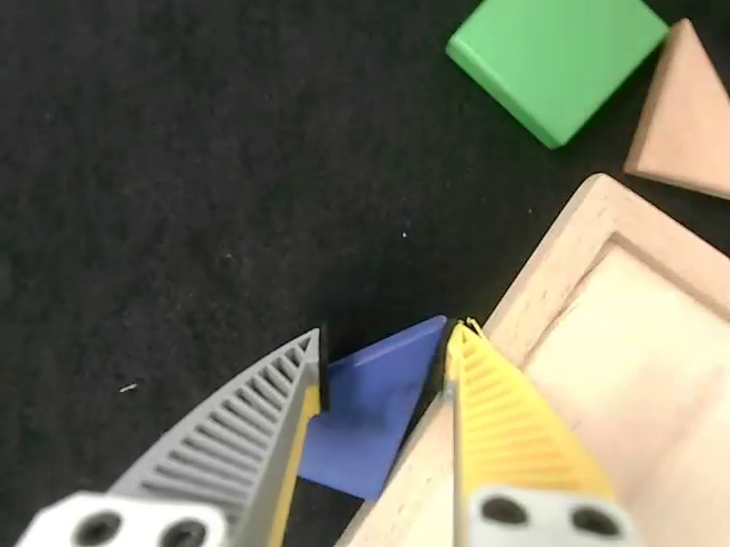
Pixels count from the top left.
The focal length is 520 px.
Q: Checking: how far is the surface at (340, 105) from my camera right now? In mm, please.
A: 122 millimetres.
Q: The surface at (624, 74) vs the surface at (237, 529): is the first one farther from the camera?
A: Yes.
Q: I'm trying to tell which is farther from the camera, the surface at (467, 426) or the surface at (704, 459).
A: The surface at (704, 459).
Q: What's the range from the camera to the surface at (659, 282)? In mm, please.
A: 124 millimetres.
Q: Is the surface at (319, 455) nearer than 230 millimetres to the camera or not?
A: Yes.
